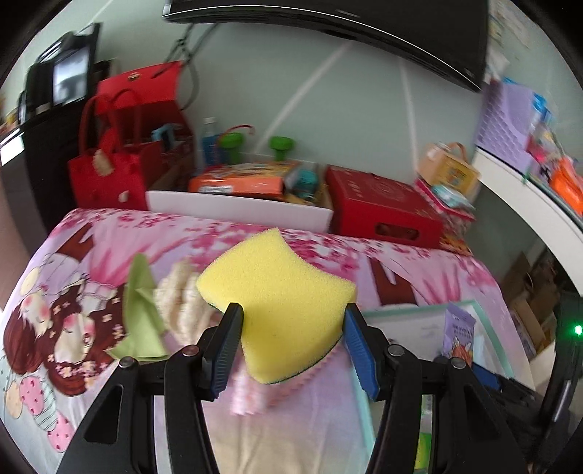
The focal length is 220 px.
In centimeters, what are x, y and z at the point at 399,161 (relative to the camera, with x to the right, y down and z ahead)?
(39.0, -32.0, 68.8)

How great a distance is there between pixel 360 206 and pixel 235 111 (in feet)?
1.554

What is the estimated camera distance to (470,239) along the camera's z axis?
913mm

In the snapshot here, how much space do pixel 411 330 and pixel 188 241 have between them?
0.400 m

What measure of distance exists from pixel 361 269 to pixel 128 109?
70.4cm

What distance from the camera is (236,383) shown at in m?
0.196

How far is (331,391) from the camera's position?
0.219 metres

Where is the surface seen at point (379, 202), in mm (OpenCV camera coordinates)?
(227, -124, 530)

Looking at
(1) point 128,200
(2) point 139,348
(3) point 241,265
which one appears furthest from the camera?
(1) point 128,200

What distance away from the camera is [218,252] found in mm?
361

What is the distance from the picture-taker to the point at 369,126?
0.617 m

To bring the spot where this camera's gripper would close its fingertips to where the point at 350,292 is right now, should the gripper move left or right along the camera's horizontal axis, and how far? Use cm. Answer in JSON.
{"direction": "right", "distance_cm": 3.3}

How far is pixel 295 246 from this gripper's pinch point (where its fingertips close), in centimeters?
27.8

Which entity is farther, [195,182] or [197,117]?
[197,117]

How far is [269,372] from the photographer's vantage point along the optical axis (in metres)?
0.100

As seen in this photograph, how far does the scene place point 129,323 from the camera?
21.4 centimetres

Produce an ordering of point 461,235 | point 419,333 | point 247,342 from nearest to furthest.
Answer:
point 247,342 → point 419,333 → point 461,235

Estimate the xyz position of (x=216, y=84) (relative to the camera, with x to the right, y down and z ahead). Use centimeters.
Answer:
(-22.6, -50.9, 51.7)

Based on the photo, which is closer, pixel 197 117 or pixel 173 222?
pixel 173 222

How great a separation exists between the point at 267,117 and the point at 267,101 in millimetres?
54

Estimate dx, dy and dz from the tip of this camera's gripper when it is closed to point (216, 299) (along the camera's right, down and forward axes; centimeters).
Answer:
(-4.6, -0.4, 0.3)

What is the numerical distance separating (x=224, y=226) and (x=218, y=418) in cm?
33.3

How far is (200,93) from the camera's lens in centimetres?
53.0

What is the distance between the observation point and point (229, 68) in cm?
48.8

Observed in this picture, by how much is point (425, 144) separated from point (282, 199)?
0.602 m

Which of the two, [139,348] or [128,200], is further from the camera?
[128,200]

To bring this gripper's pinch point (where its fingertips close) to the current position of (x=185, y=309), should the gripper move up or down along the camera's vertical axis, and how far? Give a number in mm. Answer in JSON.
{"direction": "down", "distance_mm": 23}
